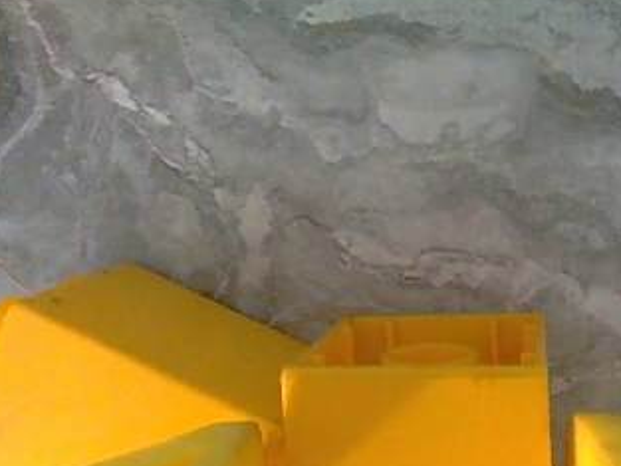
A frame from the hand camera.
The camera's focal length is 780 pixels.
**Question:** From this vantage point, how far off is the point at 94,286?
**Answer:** 125 millimeters

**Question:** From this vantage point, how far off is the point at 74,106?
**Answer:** 136 millimeters

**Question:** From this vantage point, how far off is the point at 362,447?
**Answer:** 92 millimeters

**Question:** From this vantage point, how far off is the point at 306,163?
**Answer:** 125 millimeters

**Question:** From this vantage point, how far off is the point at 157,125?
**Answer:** 132 millimeters

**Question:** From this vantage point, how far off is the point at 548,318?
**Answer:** 117 millimeters

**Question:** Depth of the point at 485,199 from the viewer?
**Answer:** 118 millimeters

